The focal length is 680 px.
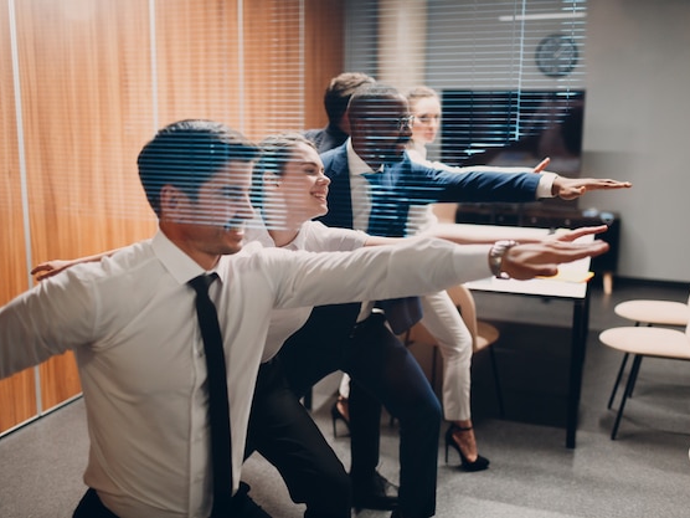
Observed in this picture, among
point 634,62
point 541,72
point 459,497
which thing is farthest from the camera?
point 634,62

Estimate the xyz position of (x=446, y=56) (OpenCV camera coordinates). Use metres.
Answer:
(0.27, -0.53, 1.81)

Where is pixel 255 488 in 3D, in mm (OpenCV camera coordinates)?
(-320, 818, 2441)

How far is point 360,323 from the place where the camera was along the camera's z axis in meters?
2.00

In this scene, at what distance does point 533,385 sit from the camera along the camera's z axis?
350 centimetres

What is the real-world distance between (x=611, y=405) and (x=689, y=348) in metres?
0.60

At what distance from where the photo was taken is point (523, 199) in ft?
5.34

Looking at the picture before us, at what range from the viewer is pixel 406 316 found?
208cm

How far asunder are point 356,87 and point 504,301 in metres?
3.37

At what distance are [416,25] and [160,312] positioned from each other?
4.05 ft

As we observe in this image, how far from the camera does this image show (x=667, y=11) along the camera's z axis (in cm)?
523

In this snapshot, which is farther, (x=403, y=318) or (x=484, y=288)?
(x=484, y=288)

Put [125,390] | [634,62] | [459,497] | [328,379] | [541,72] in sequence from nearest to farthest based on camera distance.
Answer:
[125,390]
[541,72]
[459,497]
[328,379]
[634,62]

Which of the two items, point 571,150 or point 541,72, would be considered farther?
point 571,150

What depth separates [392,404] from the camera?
1.99 m

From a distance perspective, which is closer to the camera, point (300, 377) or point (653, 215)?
point (300, 377)

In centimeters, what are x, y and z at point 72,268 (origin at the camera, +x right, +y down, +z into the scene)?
(-49, 2, 123)

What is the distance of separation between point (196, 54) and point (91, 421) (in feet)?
5.87

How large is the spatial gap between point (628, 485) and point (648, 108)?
3875 mm

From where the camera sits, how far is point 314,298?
4.38 ft

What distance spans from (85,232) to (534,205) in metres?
3.73

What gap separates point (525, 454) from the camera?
8.95 ft

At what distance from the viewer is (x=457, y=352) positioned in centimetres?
265
